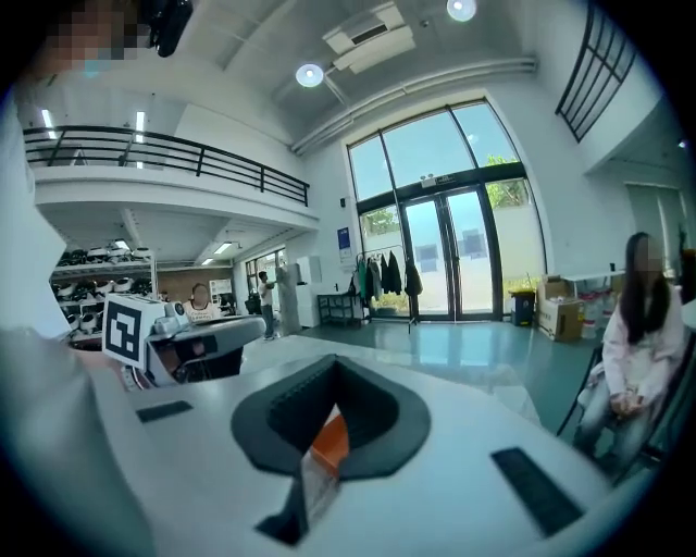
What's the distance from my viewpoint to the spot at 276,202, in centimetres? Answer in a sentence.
The spot at 276,202 is at a depth of 299.0 centimetres.
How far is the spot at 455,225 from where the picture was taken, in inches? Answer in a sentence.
Along the camera's viewing axis, the spot at 455,225 is 100.5 inches out.
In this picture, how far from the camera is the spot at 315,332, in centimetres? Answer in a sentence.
The spot at 315,332 appears at a camera distance of 336.1 centimetres.
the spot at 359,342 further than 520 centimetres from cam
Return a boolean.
False
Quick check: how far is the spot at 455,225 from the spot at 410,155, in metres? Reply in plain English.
Straight-line distance, the spot at 455,225 to the spot at 410,155: 1.768 metres.
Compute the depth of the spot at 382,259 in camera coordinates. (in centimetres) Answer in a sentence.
In this image, the depth of the spot at 382,259 is roughly 305.3 centimetres.
